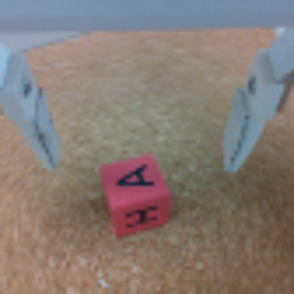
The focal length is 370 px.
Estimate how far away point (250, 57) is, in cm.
34.9
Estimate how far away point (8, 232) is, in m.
0.226
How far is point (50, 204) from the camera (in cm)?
24.0
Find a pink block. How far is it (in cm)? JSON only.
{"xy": [134, 194], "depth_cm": 20.2}
